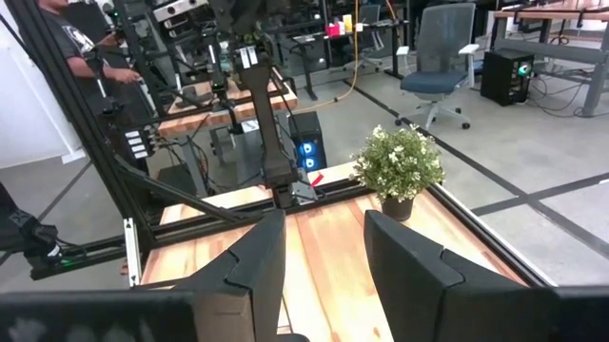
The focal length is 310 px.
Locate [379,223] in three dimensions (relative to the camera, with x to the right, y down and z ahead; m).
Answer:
(0.023, 0.016, 0.094)

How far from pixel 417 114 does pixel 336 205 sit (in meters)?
2.996

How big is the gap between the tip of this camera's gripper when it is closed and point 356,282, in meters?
0.532

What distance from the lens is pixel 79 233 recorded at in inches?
96.26

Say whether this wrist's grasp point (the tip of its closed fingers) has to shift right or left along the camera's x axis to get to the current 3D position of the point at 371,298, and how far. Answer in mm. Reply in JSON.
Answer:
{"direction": "right", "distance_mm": 113}

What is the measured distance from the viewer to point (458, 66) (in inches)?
118.51

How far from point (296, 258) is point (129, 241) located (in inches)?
15.32

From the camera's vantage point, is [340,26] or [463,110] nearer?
[463,110]

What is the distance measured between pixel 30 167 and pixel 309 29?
4134 millimetres

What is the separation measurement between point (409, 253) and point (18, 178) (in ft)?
16.149

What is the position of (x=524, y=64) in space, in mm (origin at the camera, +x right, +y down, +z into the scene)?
(2296, -1104, 3180)

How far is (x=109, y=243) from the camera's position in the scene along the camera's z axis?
798mm

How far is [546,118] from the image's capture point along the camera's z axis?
2962mm

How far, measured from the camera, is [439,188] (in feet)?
2.584

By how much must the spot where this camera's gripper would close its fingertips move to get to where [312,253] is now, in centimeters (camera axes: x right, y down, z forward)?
(0.9, 16.3, 57.2)

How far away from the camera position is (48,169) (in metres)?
3.730

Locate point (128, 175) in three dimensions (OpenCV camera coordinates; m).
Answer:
(-0.388, 0.011, 0.684)

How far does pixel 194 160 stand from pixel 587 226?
7.490 feet

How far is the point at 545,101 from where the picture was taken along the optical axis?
128.95 inches

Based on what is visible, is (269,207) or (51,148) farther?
(51,148)

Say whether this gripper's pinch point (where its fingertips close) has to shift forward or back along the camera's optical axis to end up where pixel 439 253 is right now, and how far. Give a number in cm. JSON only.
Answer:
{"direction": "back", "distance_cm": 3.6}

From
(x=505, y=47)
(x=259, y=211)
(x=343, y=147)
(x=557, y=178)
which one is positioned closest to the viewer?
(x=259, y=211)

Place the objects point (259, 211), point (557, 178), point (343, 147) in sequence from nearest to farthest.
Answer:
point (259, 211) < point (557, 178) < point (343, 147)

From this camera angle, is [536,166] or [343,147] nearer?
[536,166]

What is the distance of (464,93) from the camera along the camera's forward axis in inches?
151.35

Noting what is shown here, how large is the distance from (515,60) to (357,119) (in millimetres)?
1707

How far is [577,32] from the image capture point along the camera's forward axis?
3.024 m
